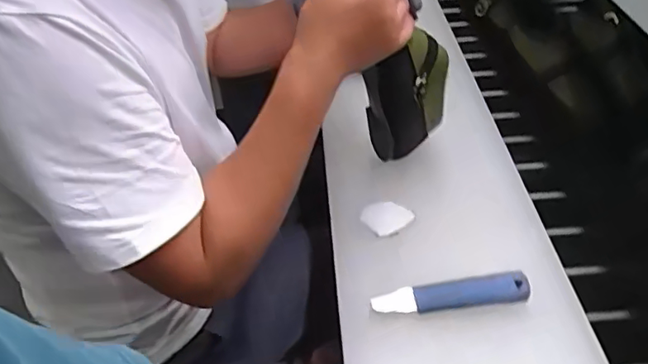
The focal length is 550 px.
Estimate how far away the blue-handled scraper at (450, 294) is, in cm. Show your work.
Endpoints: (370, 303), (530, 284)
Real span ≈ 16.1 cm
Span in pixels = sqrt((530 - 370)^2 + (303 - 284)^2) = 161 px
Distance = focal length * real span / span in pixels = 550 * 16.1 / 161 = 55.0 cm
